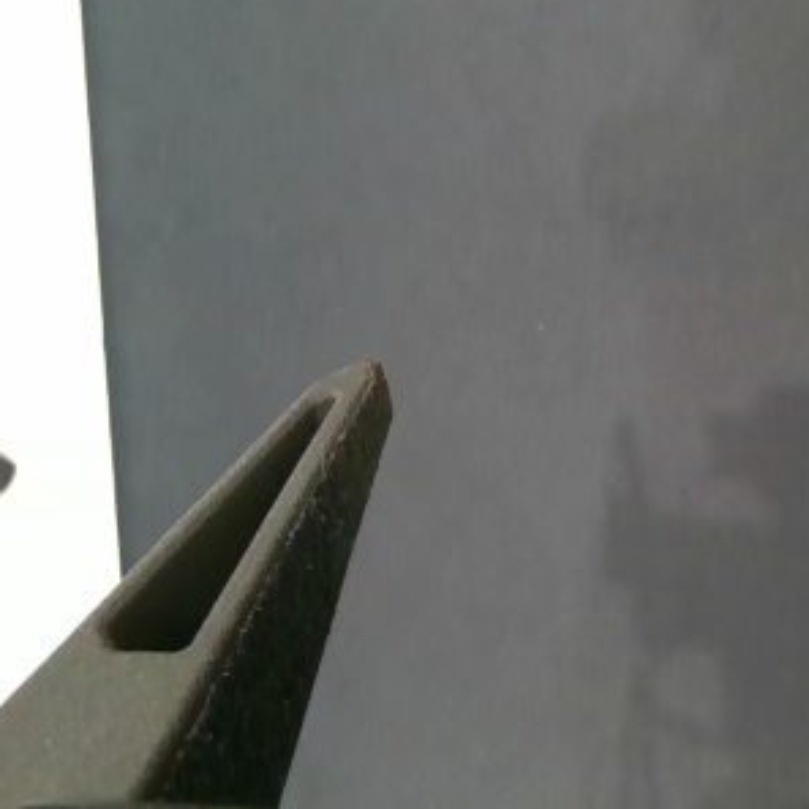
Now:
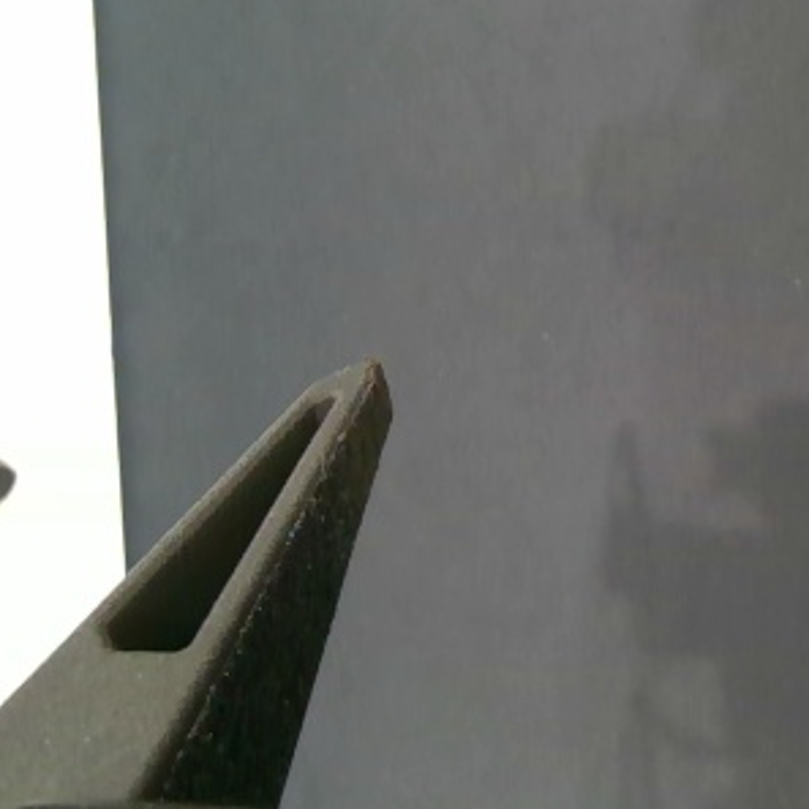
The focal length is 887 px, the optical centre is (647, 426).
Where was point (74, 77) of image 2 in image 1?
[62, 66]
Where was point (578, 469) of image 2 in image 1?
[575, 462]
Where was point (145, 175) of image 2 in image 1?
[135, 166]
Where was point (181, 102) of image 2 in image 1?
[170, 91]
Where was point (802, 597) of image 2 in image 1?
[801, 590]
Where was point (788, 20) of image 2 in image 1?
[786, 4]
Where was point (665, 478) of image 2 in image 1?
[663, 469]
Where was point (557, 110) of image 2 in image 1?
[551, 97]
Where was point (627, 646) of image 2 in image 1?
[626, 639]
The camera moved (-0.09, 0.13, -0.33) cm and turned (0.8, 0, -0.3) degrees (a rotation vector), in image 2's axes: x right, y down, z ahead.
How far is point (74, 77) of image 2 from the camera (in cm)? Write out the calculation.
Match in image 1: (62, 66)
Lens distortion: too large to triangulate
Depth by eye ~ 36.7 cm
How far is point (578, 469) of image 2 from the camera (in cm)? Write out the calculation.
Match in image 1: (575, 462)
Lens distortion: small
Without the rotation = (575, 462) rotated by (-0.8, 0, 0.3) degrees = (575, 474)
Shift in y = 474 - 469 = 5 px, too small to triangulate
Depth by eye ~ 33.5 cm
